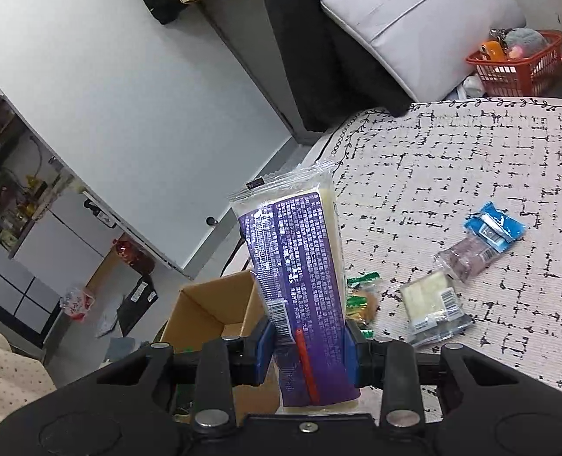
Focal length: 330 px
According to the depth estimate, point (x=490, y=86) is 0.432 meters from the camera.
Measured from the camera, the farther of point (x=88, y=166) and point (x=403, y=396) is point (x=88, y=166).
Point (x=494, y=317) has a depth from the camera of 0.242 meters.
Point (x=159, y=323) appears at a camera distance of 1.416 meters.
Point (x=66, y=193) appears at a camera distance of 2.045 meters.
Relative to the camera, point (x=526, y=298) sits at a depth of 0.230 meters.
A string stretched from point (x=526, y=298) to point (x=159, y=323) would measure 1.480 meters.
